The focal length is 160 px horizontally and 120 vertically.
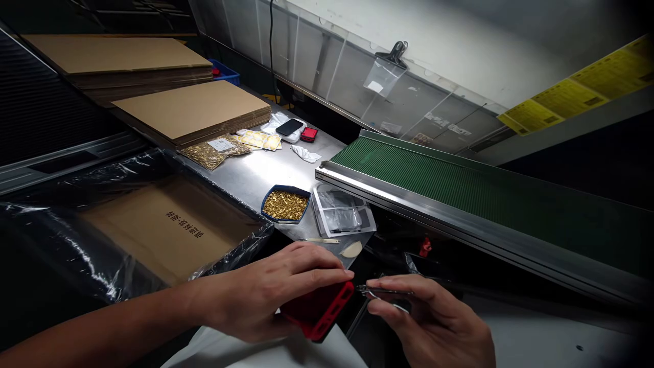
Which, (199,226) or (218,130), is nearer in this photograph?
(199,226)

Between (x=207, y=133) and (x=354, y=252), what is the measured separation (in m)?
0.881

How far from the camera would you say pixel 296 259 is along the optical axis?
7.07 inches

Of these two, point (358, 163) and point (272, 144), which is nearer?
point (358, 163)

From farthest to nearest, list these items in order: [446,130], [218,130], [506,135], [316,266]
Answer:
[218,130], [446,130], [506,135], [316,266]

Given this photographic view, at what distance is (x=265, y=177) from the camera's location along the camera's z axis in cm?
145.5

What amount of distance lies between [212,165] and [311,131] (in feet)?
1.692

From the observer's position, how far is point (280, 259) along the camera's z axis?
0.188m

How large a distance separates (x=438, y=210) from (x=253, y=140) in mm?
838

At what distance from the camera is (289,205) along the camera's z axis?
0.604m

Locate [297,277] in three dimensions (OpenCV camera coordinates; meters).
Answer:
(-0.027, 0.128, 0.162)

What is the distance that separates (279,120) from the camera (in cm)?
84.2

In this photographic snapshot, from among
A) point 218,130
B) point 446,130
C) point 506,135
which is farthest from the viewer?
point 218,130

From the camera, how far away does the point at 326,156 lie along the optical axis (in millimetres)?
851

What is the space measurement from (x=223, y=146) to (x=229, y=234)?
0.483 metres

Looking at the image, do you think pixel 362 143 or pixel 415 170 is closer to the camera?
pixel 415 170

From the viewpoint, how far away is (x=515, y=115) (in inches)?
15.01

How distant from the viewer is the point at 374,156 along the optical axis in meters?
0.636

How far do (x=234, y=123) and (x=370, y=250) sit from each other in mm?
1335

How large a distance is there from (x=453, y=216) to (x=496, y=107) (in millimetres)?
460

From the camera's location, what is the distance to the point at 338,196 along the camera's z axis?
2.308 feet

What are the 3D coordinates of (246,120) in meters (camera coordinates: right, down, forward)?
(-0.381, -0.416, 0.779)

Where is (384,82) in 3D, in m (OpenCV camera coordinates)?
(0.219, -0.488, 0.572)
